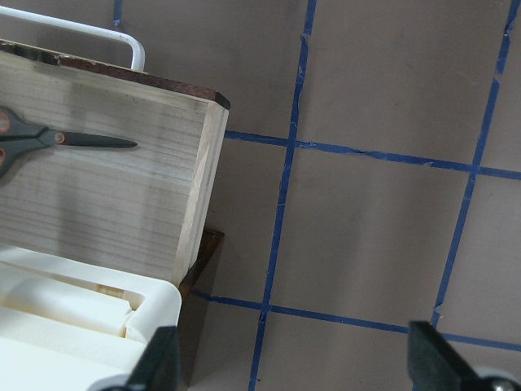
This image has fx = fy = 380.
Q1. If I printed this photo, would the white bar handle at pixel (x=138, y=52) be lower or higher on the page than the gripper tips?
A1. higher

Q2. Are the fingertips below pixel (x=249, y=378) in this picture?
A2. no

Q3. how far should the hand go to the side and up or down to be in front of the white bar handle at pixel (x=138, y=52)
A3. 0.126 meters to the left / 0.172 meters up

